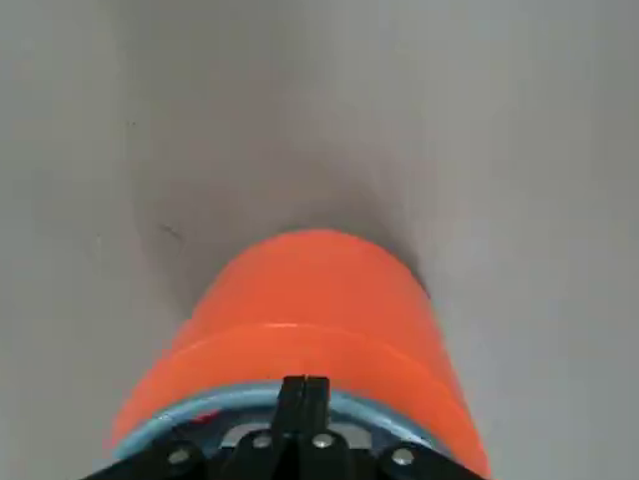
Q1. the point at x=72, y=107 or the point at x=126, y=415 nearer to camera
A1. The point at x=126, y=415.

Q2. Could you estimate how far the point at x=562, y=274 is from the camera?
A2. About 35.6 centimetres from the camera.

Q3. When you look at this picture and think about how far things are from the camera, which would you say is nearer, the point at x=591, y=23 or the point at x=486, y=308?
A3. Going with the point at x=591, y=23.

